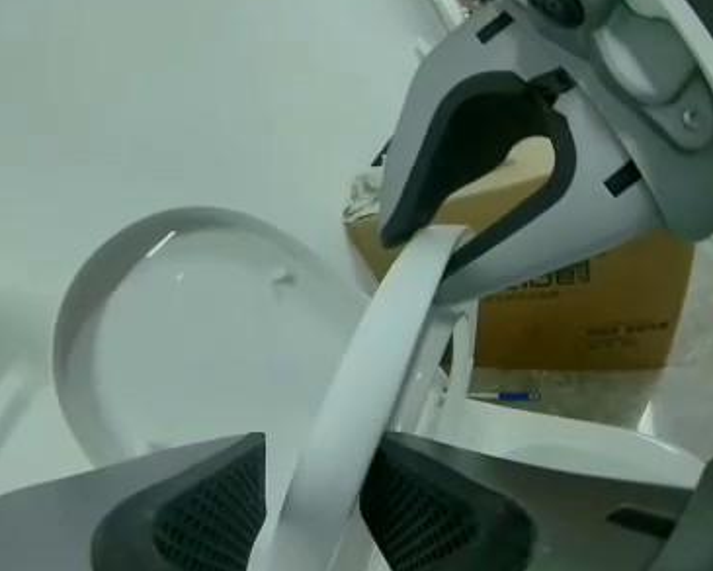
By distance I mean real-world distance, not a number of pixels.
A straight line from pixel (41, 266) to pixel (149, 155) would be 24.8 centimetres long.
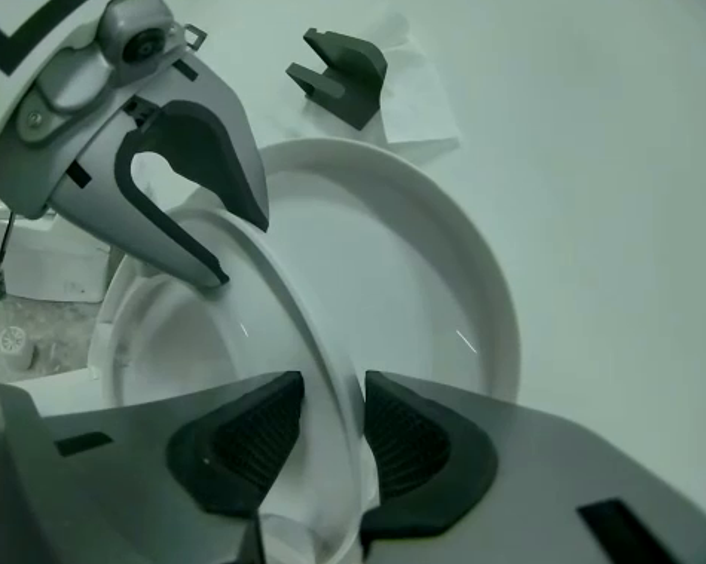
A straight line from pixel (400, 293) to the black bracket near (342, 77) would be 39.1 centimetres long.
